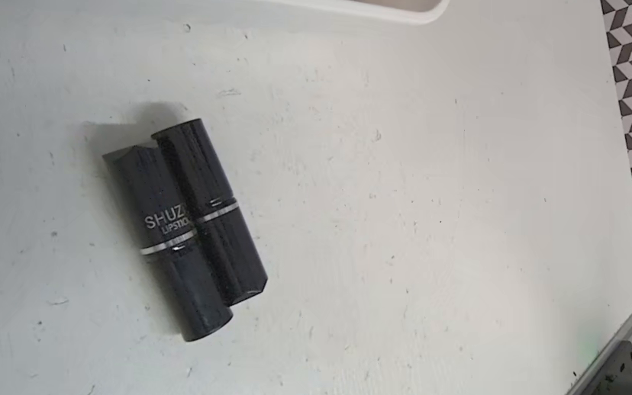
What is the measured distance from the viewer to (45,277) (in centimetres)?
22.3

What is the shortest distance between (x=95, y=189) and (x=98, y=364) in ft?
0.21

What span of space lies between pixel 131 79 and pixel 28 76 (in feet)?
0.12

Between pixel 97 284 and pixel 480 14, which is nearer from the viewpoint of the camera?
pixel 97 284

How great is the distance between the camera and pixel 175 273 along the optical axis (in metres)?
0.24

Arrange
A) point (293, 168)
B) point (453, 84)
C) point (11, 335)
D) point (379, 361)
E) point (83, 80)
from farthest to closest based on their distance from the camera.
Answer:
point (453, 84) > point (379, 361) > point (293, 168) > point (83, 80) > point (11, 335)

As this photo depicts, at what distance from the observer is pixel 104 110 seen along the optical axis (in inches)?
9.50

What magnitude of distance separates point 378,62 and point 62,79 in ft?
0.62

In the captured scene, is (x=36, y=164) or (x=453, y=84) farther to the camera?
(x=453, y=84)

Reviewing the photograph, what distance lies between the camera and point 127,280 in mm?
240

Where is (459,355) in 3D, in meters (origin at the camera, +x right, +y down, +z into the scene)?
(0.107, 0.109, 0.368)

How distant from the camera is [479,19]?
441mm

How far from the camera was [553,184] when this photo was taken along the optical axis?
1.633ft

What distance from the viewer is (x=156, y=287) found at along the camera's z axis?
246mm

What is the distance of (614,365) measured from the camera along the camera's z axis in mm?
517

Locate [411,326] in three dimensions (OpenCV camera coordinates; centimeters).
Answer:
(6.6, 8.1, 34.0)

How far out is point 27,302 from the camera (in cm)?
21.9

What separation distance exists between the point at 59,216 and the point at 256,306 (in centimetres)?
9.2

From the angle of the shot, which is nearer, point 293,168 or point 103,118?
point 103,118

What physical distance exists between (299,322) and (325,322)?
0.02m

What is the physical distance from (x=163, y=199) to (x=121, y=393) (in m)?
0.07

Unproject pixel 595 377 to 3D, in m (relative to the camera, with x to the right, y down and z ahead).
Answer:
(0.295, 0.180, 0.497)

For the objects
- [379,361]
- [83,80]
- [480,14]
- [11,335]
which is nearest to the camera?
[11,335]
